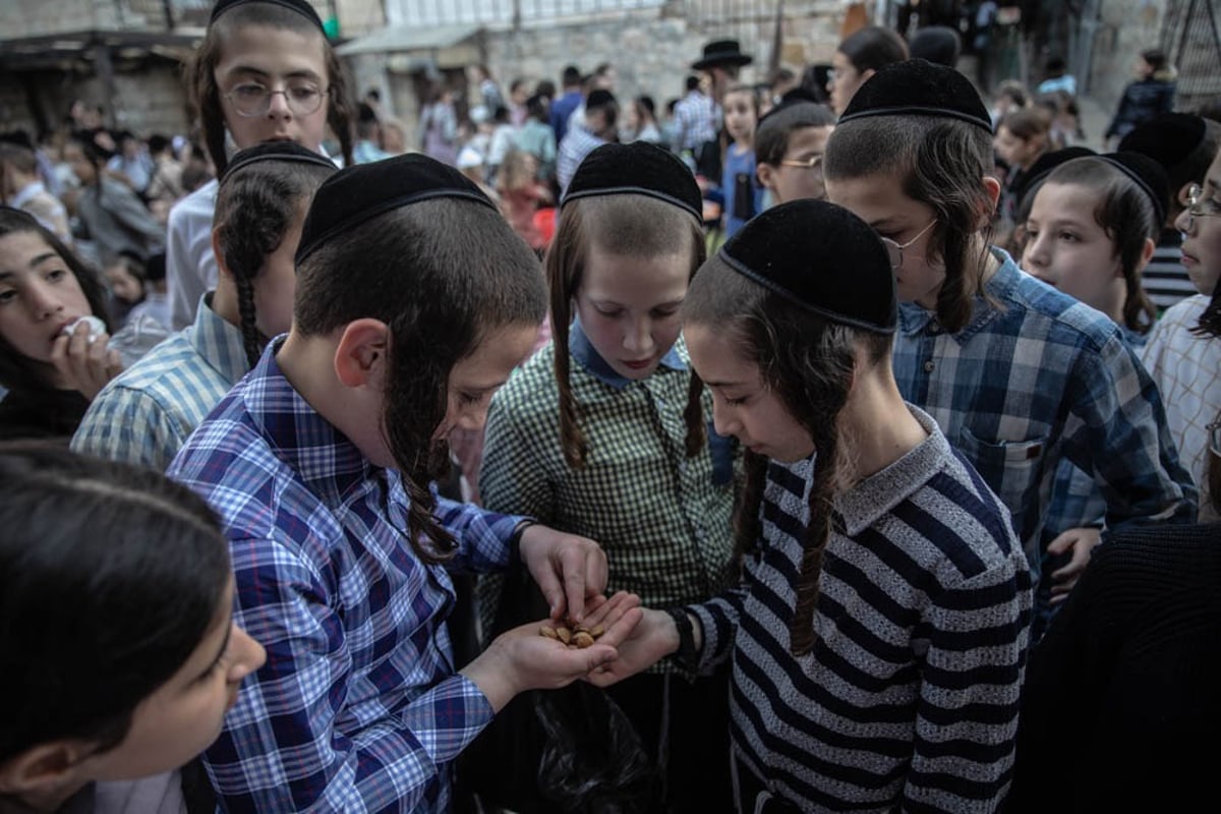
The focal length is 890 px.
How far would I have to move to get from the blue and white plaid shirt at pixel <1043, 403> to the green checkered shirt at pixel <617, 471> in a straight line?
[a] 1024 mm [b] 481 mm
b
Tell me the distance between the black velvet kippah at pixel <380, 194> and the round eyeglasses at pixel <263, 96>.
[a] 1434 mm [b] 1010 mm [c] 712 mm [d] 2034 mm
c
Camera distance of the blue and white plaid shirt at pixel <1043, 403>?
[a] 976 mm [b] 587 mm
a
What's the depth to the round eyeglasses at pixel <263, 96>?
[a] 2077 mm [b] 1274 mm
b
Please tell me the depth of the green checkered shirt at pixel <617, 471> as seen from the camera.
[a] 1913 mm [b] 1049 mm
b
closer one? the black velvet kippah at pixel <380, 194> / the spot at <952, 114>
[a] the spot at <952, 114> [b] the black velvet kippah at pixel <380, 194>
b
